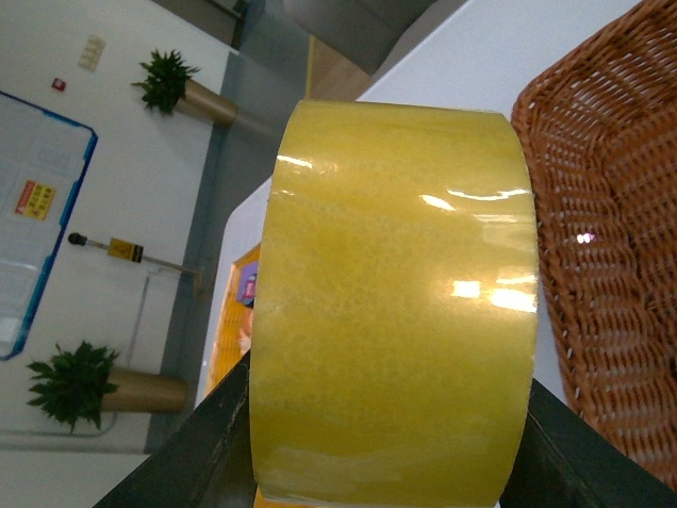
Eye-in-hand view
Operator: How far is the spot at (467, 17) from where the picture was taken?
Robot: 0.517 metres
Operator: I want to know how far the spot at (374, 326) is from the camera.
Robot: 0.069 metres
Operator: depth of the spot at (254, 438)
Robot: 0.077 metres
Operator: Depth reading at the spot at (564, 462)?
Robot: 0.064 metres
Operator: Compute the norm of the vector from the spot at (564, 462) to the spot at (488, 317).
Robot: 0.024 metres
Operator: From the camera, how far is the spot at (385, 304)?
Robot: 0.070 metres
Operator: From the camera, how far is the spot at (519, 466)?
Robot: 0.076 metres
